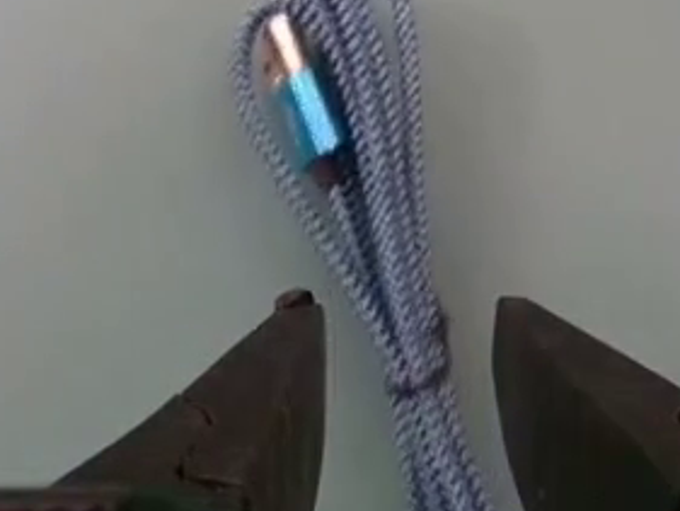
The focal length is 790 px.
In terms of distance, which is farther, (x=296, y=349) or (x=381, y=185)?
(x=381, y=185)

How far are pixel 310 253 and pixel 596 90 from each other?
69mm

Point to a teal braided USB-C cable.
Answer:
[347, 112]

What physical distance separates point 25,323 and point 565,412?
12.3 centimetres

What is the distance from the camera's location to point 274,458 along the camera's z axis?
68mm

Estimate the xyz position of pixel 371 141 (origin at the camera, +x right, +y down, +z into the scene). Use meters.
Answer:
(0.006, -0.021, 0.146)

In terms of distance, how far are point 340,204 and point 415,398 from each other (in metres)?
0.039

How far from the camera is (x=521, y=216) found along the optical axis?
0.162m

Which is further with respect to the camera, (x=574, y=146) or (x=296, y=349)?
(x=574, y=146)

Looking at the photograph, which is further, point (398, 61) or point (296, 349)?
point (398, 61)

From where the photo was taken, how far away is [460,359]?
16.2cm

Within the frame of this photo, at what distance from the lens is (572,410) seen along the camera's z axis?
0.262 feet

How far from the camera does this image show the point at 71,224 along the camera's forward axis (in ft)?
0.549

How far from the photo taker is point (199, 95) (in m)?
0.167

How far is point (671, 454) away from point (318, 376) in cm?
3.9

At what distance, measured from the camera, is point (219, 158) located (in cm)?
16.6

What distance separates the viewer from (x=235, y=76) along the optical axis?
6.44 inches

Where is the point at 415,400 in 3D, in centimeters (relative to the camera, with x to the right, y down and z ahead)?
(1.4, 2.7, 15.0)
